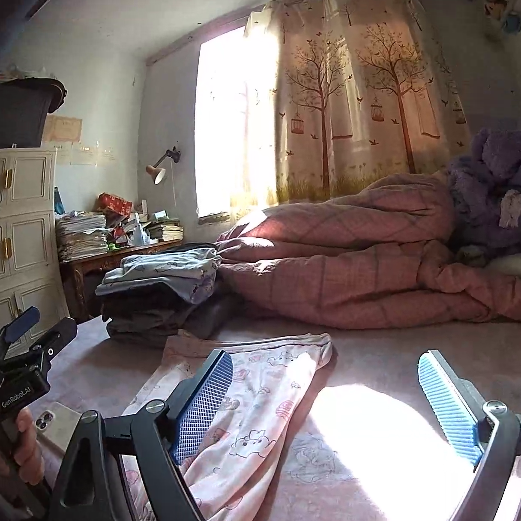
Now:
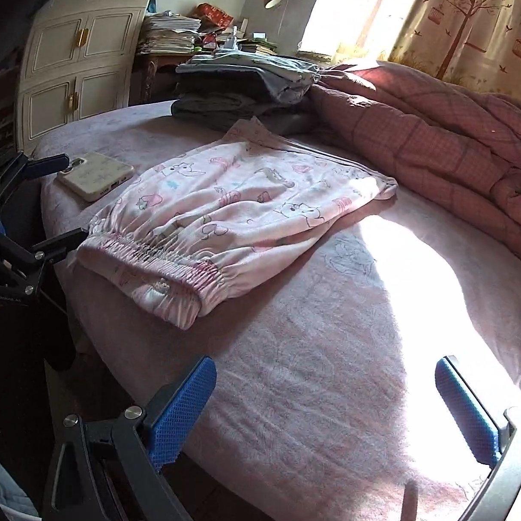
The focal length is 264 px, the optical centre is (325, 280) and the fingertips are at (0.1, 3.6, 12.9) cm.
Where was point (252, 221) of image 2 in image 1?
[218, 469]
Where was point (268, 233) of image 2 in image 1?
[233, 487]
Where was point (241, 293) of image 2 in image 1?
out of view
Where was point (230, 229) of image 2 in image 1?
[203, 496]
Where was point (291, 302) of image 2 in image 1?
out of view
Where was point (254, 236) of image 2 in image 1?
[223, 497]
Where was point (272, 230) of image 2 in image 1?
[235, 483]
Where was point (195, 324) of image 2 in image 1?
out of view
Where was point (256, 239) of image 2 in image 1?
[226, 499]
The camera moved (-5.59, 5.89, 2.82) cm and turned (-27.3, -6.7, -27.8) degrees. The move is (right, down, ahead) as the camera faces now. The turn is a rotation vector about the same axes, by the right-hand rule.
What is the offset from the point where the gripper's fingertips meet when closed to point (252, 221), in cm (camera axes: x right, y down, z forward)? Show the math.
Match in image 1: (218, 469)
Lens distortion: too large to triangulate
Depth ≈ 17.6 cm
Right of the camera ≈ -5.1 cm
Down from the camera ≈ -4.1 cm
From the fingertips = (right, down, depth) - fingertips = (-5.1, -4.1, 17.6) - (0.1, 3.6, 12.9) = (-5.2, -7.7, 4.7) cm
Between the fingers? no
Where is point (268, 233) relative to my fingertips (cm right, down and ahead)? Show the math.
Match in image 1: (233, 487)
Lens distortion: too large to triangulate
Depth ≈ 16.8 cm
Right of the camera = (x - centre x) × depth / focal length = (268 - 325) × 16.8 / 264 = -3.6 cm
Down from the camera = (y - centre y) × depth / focal length = (233 - 280) × 16.8 / 264 = -3.0 cm
From the fingertips = (right, down, depth) - fingertips = (-3.6, -3.0, 16.8) - (0.1, 3.6, 12.9) = (-3.7, -6.6, 3.9) cm
Between the fingers? no
